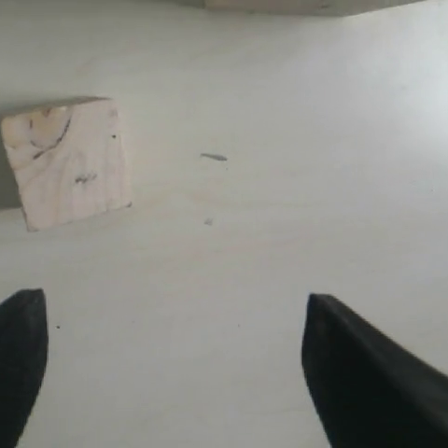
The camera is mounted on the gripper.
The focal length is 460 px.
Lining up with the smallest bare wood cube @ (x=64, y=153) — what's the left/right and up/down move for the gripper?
left: 4.0 cm, up: 3.3 cm

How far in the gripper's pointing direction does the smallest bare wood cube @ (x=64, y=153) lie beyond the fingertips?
5.3 cm

